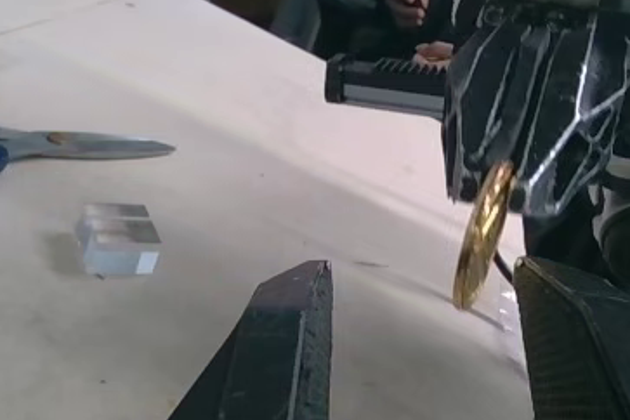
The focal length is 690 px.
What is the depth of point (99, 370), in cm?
25.9
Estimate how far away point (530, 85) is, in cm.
13.3
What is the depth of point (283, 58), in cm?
60.1
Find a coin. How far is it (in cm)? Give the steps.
Pixel: (481, 233)
Opposite edges: (459, 308), (505, 163)
Apparent span = sqrt((505 - 459)^2 + (308 - 163)^2) = 152 px
Actual span ≈ 2.4 cm
Depth = focal length * actual span / apparent span = 690 * 2.4 / 152 = 10.9 cm
